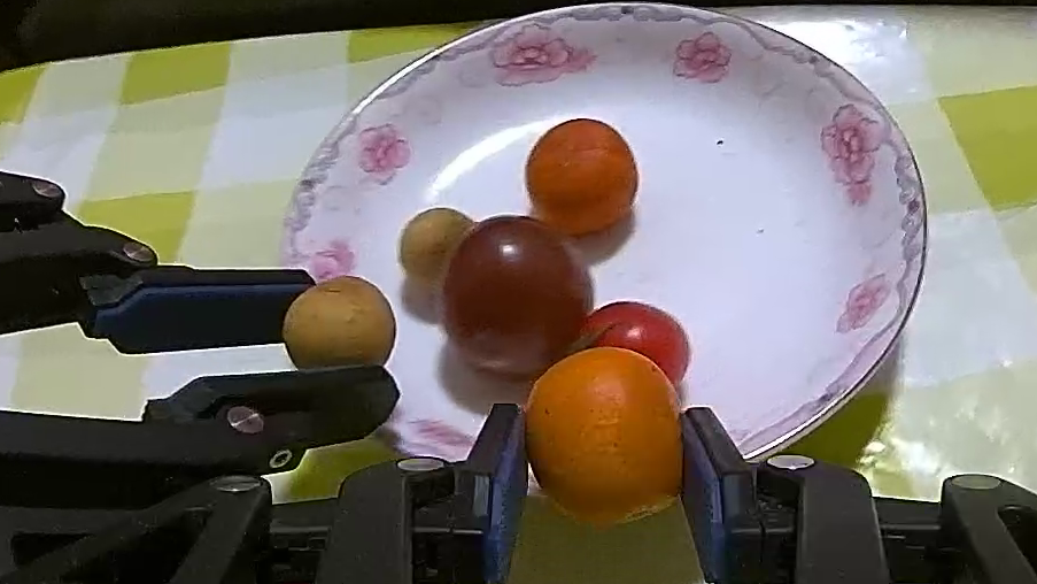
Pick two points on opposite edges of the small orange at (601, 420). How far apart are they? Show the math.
Actual size ≈ 2.9 cm
Opposite edges: (594, 349), (611, 523)
Apparent size = sqrt((611 - 594)^2 + (523 - 349)^2) = 175 px
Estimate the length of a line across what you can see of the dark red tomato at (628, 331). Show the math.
Actual size ≈ 2.6 cm
Opposite edges: (589, 315), (691, 356)
Apparent size = sqrt((691 - 589)^2 + (356 - 315)^2) = 110 px
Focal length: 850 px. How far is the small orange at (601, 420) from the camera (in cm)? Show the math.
Depth = focal length * actual size / apparent size = 850 * 2.9 / 175 = 14.1 cm
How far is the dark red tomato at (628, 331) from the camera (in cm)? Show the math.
Depth = focal length * actual size / apparent size = 850 * 2.6 / 110 = 20.1 cm
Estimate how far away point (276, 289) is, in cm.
17.8
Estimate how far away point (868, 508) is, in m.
0.085
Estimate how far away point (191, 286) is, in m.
0.159
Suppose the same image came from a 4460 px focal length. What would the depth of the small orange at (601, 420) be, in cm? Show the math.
Depth = focal length * actual size / apparent size = 4460 * 2.9 / 175 = 73.9 cm
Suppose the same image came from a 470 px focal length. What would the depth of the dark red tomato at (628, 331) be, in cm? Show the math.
Depth = focal length * actual size / apparent size = 470 * 2.6 / 110 = 11.1 cm
